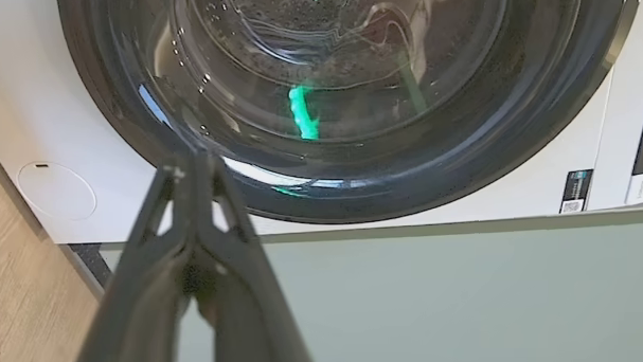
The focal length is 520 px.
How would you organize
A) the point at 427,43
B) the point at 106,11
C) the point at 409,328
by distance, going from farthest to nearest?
the point at 409,328
the point at 427,43
the point at 106,11

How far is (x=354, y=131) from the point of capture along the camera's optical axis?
0.56 meters

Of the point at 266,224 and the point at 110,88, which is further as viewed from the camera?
the point at 266,224

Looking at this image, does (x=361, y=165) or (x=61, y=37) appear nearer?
(x=61, y=37)

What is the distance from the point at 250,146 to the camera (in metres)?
0.55

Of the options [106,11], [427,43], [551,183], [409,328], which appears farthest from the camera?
[409,328]

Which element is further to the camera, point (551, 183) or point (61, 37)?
point (551, 183)

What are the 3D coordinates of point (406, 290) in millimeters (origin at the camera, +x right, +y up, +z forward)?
(112, -150, 798)

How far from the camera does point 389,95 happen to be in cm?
54.1

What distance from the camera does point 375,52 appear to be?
515 millimetres

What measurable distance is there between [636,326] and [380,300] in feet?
1.16

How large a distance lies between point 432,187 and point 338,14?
20.5cm

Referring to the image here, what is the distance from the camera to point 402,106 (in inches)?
21.43

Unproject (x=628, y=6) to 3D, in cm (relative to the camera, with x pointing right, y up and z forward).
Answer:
(23.5, 13.6, 43.8)

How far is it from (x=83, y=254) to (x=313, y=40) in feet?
1.74

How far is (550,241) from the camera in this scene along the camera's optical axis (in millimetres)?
710

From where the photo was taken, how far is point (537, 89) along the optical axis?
497 mm

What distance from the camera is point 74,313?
825 millimetres

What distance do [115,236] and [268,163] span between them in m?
0.29

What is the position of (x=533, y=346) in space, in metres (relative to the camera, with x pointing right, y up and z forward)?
(0.309, -0.244, 0.902)

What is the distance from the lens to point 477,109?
1.723 feet

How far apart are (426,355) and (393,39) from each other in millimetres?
605

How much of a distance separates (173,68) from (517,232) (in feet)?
1.50
